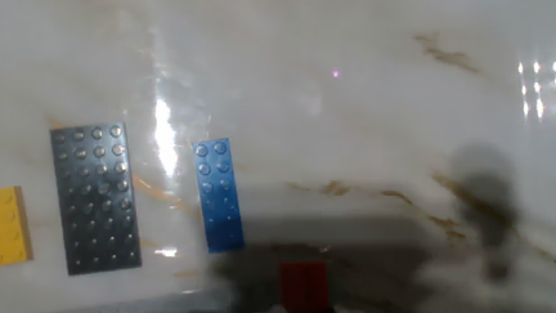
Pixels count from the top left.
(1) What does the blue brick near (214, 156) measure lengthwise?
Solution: Looks like 4.8cm.
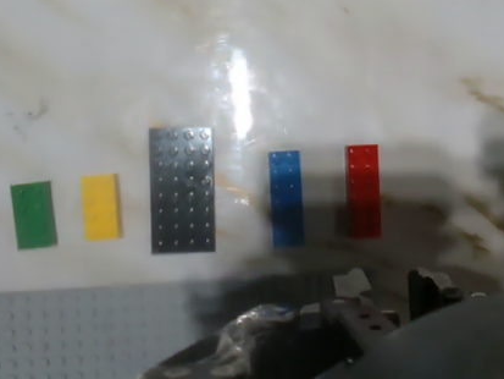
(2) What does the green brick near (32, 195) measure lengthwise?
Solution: Looks like 3.1cm.
